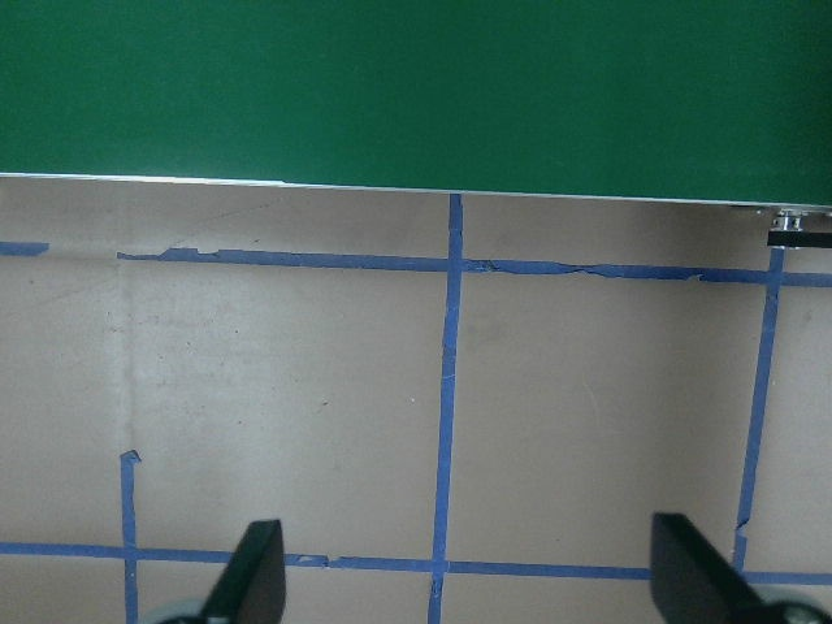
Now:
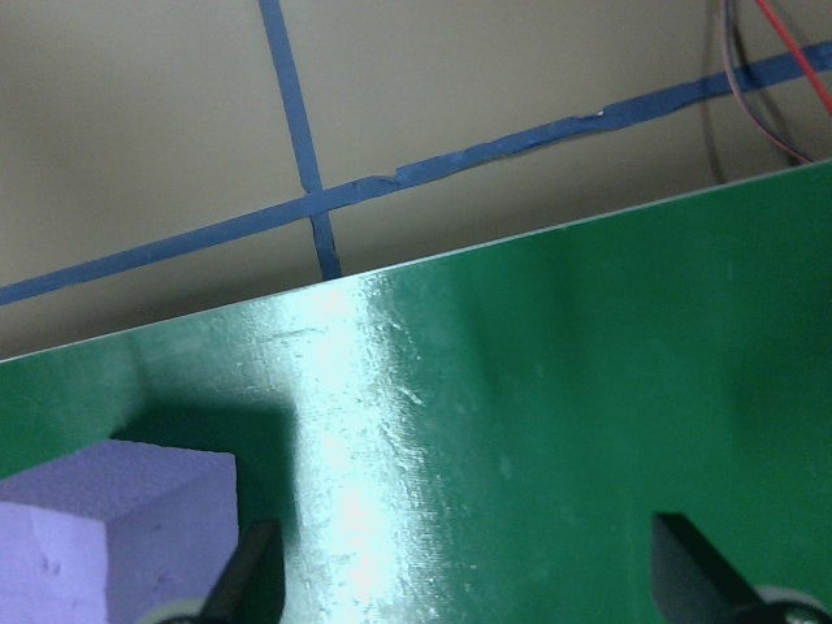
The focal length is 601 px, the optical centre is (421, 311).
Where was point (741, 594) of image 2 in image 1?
on the gripper
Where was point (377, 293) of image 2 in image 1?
out of view
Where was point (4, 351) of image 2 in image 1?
out of view
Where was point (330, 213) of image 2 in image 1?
out of view
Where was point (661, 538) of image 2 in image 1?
on the gripper
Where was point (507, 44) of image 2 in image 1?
out of view
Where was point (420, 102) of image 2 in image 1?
out of view
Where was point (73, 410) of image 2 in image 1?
out of view
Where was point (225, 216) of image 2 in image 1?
out of view
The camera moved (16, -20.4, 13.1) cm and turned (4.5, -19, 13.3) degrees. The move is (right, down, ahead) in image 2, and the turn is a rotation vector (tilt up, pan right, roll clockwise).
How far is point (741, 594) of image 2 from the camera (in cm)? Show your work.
Match in image 1: it moves with the camera, so can't triangulate
Depth ≈ 11.0 cm
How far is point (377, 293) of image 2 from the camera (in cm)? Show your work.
Match in image 1: out of view, so can't triangulate
Depth ≈ 19.9 cm
